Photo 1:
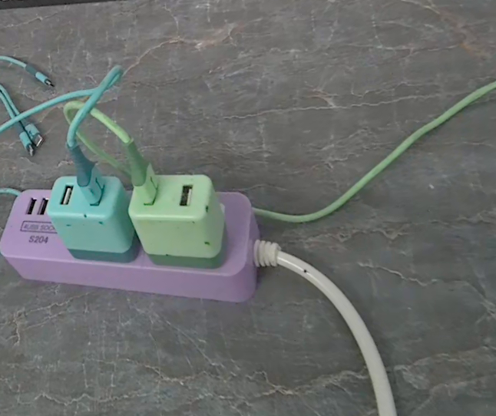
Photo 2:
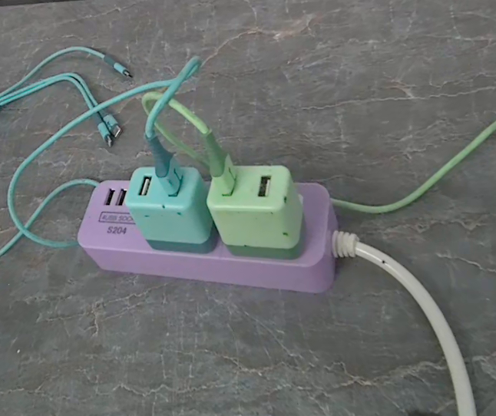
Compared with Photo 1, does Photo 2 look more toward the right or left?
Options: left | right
left
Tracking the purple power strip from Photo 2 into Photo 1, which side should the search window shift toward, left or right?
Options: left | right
left
